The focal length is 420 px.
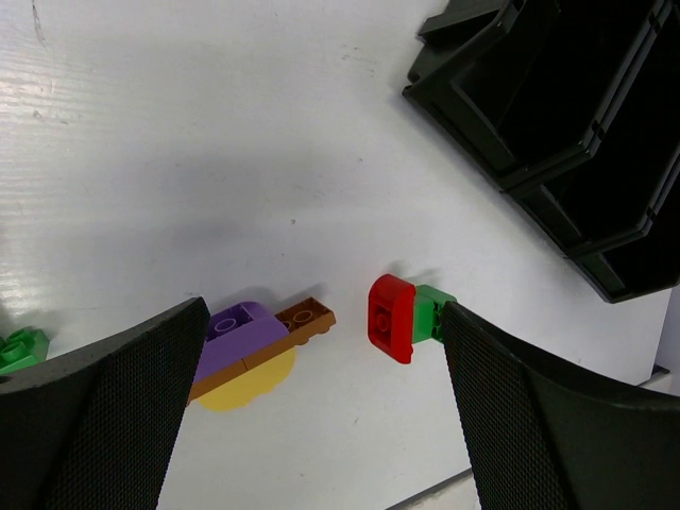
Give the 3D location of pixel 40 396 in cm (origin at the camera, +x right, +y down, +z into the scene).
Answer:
(-4.9, 2.3, 6.8)

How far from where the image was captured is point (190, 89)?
0.735ft

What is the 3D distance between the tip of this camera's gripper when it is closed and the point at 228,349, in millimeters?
111

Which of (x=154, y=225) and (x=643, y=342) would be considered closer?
(x=154, y=225)

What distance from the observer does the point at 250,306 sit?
264 mm

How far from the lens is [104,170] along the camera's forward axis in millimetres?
213

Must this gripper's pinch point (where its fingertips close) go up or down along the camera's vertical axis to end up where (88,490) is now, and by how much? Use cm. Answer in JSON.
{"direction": "down", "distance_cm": 2.8}

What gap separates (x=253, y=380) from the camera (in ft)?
0.823

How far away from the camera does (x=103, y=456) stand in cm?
8.6

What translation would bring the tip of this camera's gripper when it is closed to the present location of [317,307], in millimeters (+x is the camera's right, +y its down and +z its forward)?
(-9, 16, 135)

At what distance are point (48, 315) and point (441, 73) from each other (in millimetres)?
257

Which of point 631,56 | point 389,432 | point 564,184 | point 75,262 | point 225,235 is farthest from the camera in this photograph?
point 564,184

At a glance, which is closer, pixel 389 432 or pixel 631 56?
pixel 631 56

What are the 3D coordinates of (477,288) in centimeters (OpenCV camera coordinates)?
(12.7, 2.8, 38.1)

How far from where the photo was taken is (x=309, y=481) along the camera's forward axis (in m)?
0.333

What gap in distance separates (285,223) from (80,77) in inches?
5.21

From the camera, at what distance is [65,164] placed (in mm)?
203

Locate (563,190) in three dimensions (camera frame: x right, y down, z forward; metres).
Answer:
(0.224, -0.067, 0.411)

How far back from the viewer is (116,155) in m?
0.214

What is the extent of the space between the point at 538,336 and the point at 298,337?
0.311m

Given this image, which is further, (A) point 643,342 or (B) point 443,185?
(A) point 643,342

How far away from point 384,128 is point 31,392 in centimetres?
26.3

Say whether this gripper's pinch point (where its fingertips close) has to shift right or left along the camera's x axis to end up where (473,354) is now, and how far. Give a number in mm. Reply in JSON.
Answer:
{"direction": "right", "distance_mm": 43}

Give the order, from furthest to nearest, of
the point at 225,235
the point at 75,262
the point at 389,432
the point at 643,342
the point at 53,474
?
the point at 643,342 → the point at 389,432 → the point at 225,235 → the point at 75,262 → the point at 53,474

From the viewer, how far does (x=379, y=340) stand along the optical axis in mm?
309

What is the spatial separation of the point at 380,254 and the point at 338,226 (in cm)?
4.5

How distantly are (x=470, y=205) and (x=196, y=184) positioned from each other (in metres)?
0.224
